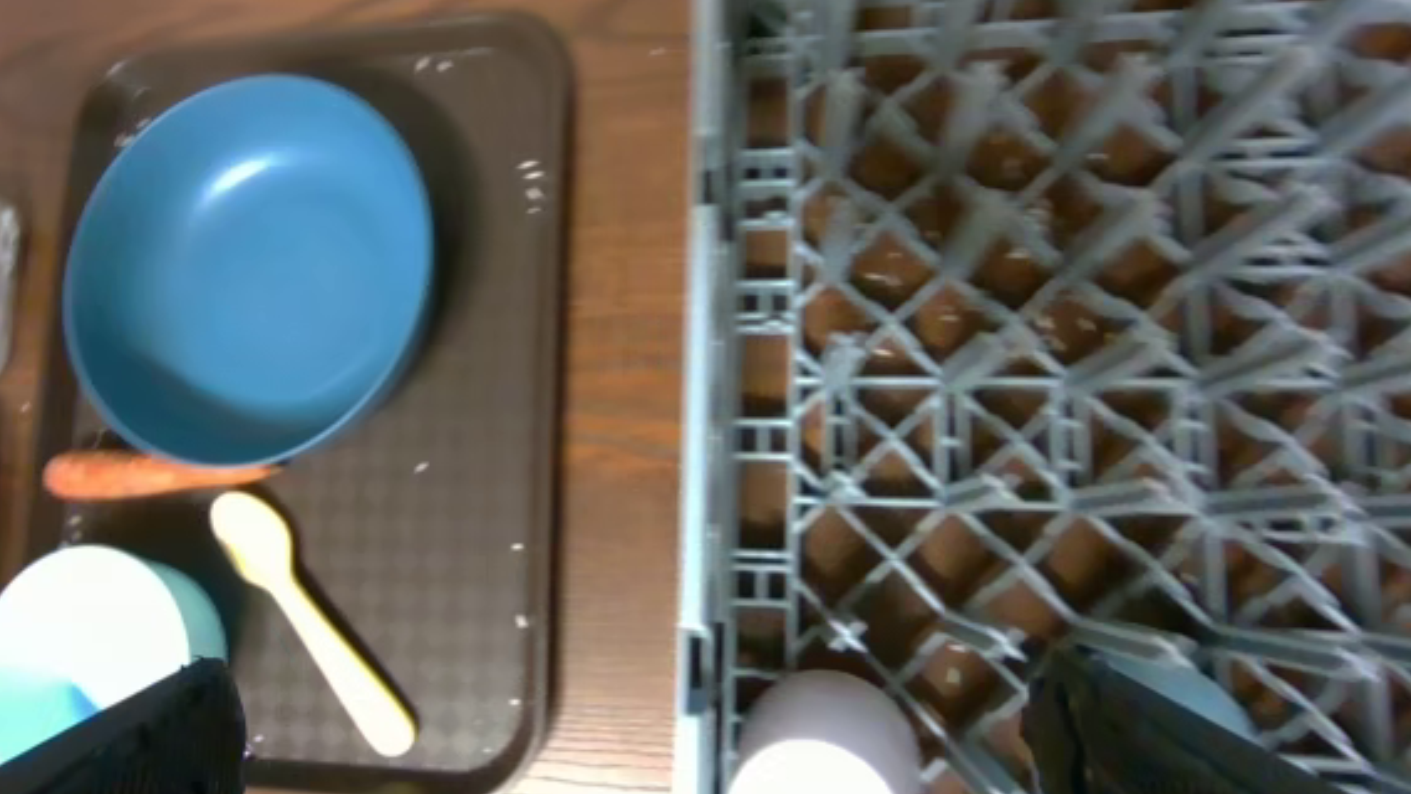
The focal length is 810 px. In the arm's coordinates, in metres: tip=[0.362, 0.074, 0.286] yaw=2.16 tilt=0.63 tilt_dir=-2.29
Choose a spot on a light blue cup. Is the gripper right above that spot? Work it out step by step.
Light blue cup: at (100, 621)
Spot straight below the gripper: (730, 616)
Gap right in the picture: about -0.330 m
Gap up in the picture: about -0.011 m
Picture right, in the arm's axes = (cos(yaw), sin(yaw)) = (cos(2.16), sin(2.16)) = (-0.556, 0.831)
Picture up, in the arm's axes = (-sin(yaw), cos(yaw)) = (-0.831, -0.556)
Move = gap right * picture right + gap up * picture up = -0.330 * (-0.556, 0.831) + (-0.011) * (-0.831, -0.556) = (0.193, -0.268) m
New position = tip + move = (0.362, 0.074) + (0.193, -0.268) = (0.555, -0.194) m
Length of the move = sqrt(0.193^2 + (-0.268)^2) = 0.330 m
Lined up (within 0.02 m)? 0.330 >= 0.02, so no
